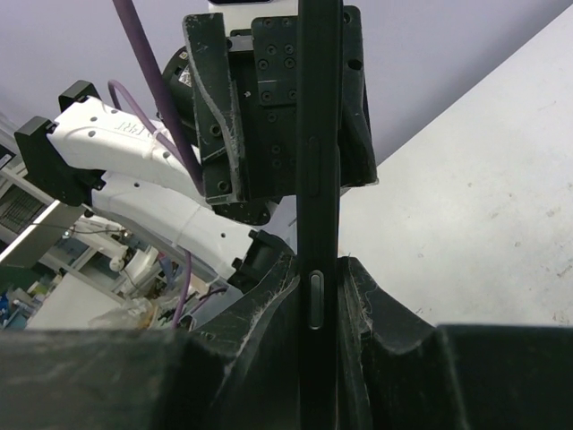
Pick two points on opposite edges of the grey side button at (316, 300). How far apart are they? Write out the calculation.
Real span ~ 1.7 cm
Endpoints: (316, 270), (316, 328)
Apparent span = 328 - 270 = 58 px
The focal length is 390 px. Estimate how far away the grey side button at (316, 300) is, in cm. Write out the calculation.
Distance = focal length * real span / apparent span = 390 * 1.7 / 58 = 11.4 cm
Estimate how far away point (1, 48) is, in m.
0.624
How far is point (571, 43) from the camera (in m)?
0.569
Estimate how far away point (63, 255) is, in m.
2.800
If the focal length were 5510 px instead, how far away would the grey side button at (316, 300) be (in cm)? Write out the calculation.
Distance = focal length * real span / apparent span = 5510 * 1.7 / 58 = 161.5 cm
